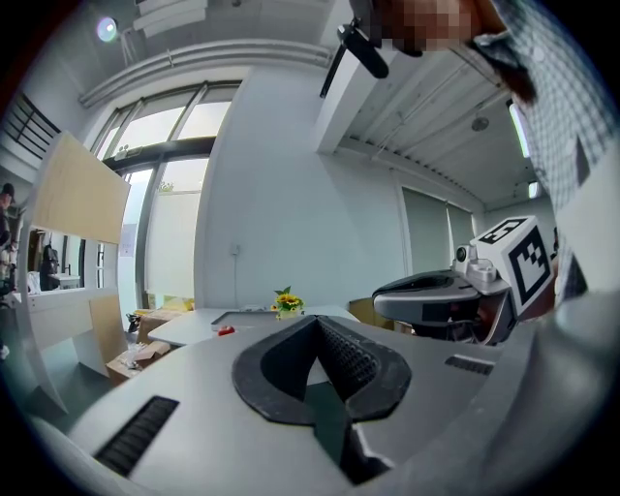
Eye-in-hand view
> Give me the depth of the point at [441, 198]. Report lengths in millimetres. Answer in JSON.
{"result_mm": 2253}
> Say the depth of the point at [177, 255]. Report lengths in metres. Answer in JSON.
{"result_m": 1.295}
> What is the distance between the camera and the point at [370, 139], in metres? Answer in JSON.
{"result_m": 1.557}
